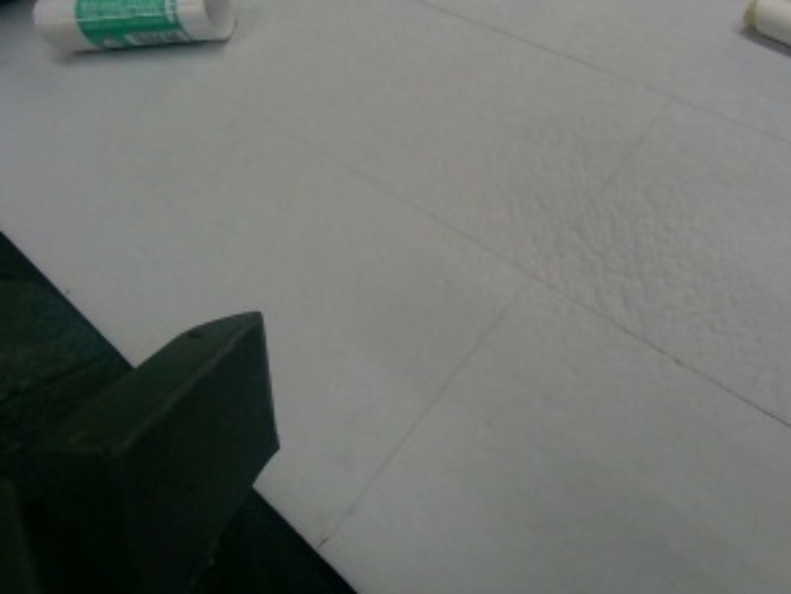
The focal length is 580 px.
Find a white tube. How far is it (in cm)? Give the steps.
Location: (161, 14)
Edges: (35, 27), (229, 9)
Apparent size = sqrt((229 - 35)^2 + (27 - 9)^2) = 195 px
Actual size: about 10.0 cm
Distance from the camera = focal length * actual size / apparent size = 580 * 10.0 / 195 = 29.7 cm
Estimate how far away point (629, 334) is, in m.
0.184
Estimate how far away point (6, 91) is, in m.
0.302
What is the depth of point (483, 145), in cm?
22.8
